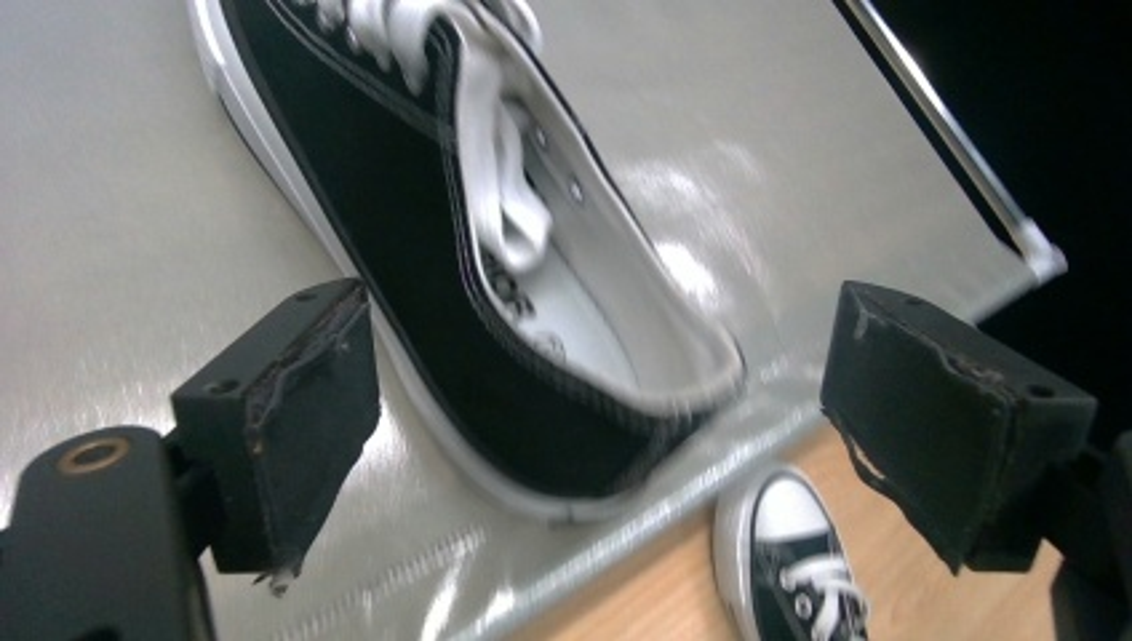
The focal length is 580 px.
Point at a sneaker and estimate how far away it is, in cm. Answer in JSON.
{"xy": [791, 594], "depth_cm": 34.7}
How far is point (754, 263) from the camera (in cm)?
49.2
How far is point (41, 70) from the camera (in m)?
0.357
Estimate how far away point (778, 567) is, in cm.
35.4
